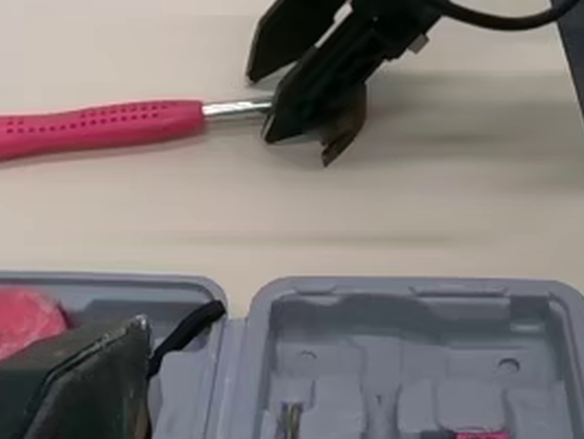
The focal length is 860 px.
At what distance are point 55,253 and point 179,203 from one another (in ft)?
0.177

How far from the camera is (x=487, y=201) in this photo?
35.5cm

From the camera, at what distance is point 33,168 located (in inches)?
15.54

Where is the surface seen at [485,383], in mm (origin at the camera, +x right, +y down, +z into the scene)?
(63, 54, 273)

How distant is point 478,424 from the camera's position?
260 mm

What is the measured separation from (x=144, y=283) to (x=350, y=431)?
0.313 feet

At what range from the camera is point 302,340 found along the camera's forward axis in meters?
0.298

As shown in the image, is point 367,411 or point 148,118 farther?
point 148,118

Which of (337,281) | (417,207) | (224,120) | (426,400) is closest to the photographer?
(426,400)

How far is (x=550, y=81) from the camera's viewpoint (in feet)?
1.357

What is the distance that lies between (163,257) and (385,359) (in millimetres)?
104

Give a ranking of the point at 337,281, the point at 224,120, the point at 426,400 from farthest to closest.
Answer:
the point at 224,120 → the point at 337,281 → the point at 426,400

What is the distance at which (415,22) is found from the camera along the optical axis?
1.148 feet

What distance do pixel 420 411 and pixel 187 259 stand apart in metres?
0.120

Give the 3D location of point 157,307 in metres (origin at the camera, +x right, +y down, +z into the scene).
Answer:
(-0.047, 0.032, 0.309)

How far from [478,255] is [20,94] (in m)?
0.244

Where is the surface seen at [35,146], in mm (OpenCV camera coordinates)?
(-113, -31, 394)

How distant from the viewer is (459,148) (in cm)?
38.0

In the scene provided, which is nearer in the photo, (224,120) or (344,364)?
(344,364)

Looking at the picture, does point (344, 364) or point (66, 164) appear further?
point (66, 164)

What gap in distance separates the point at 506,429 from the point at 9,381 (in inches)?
8.51

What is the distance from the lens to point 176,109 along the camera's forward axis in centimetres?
39.7

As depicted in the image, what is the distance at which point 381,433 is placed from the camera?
0.267 meters
